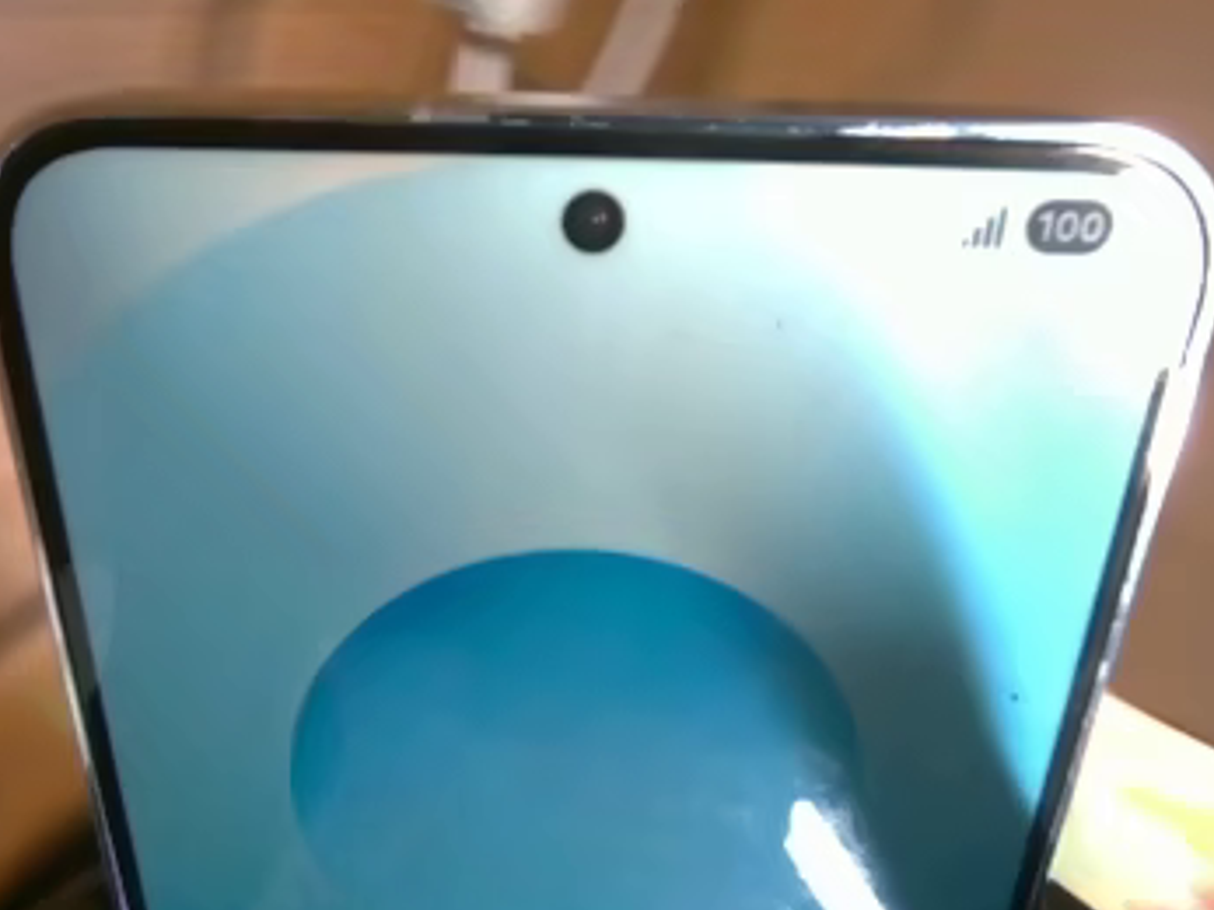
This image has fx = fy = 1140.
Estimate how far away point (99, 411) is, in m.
0.065
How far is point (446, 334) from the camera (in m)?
0.063
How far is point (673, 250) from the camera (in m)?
0.061
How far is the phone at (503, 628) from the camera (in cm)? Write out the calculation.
Real size ≈ 6.6 cm
Edges: (61, 628), (1114, 628)
Apparent size = 1114 - 61 = 1053 px
Distance from the camera = focal length · real size / apparent size = 1140 · 6.6 / 1053 = 7.1 cm
